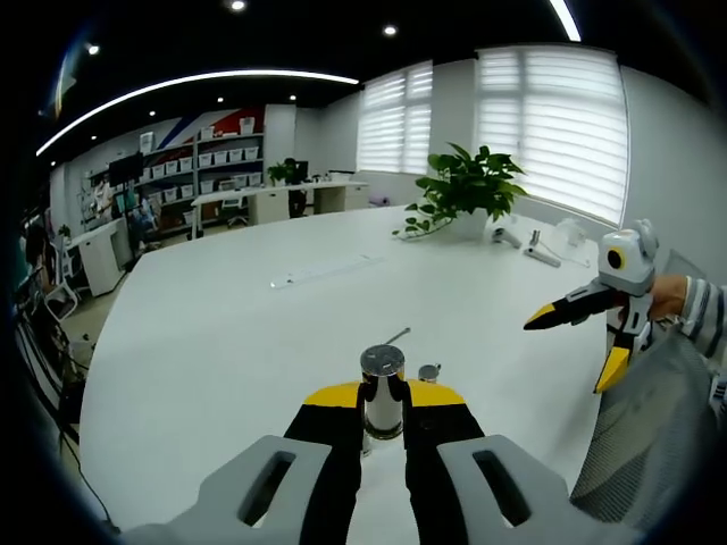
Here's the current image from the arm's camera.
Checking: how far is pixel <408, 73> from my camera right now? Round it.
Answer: 2.6 meters
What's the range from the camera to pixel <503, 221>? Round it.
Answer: 1.3 meters
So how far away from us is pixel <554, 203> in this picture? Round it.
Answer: 1.8 meters
